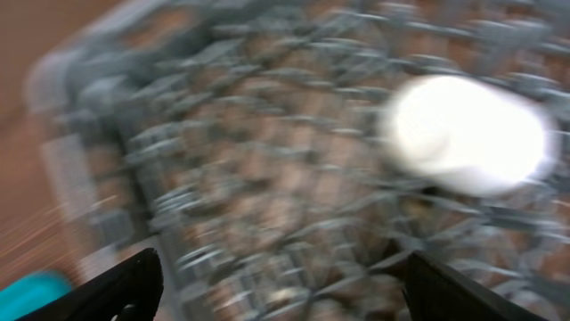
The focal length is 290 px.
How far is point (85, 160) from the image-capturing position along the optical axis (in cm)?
24.0

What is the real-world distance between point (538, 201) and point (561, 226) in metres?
0.02

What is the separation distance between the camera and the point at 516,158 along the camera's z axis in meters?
0.14

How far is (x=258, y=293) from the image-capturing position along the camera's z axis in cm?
27.3

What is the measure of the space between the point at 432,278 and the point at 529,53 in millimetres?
269

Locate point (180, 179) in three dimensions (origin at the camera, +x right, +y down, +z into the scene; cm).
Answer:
(-10.8, 2.1, 30.5)

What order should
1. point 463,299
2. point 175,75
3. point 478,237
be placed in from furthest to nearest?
point 175,75 → point 478,237 → point 463,299

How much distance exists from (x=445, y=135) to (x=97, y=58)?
0.883ft

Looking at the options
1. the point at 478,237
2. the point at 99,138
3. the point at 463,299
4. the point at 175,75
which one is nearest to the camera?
the point at 463,299

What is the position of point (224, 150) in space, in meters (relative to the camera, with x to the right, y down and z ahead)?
(-0.060, -0.009, 0.301)

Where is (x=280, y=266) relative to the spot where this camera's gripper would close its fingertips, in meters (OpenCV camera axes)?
(-0.002, 0.066, 0.177)

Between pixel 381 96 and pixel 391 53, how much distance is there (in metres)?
0.04

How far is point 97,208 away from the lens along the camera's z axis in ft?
0.74

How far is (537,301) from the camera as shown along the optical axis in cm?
21.9

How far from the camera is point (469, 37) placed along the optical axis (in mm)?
259

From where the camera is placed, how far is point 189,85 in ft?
1.01

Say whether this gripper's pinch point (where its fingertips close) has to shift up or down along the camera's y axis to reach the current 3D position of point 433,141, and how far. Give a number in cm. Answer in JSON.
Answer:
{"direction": "up", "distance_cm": 4.5}

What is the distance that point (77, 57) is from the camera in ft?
0.77

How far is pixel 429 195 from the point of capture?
0.25 metres

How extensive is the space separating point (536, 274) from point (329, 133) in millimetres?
198

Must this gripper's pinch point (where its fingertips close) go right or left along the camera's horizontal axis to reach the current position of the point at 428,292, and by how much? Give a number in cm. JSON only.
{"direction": "right", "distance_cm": 4.1}

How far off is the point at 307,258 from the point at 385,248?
0.228 ft

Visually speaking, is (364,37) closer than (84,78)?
No

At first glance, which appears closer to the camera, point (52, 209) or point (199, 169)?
point (199, 169)

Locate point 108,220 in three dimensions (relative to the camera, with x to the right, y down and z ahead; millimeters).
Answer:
(-142, 50, 234)

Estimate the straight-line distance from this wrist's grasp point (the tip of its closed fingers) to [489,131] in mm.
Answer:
123

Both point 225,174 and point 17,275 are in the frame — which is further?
point 17,275
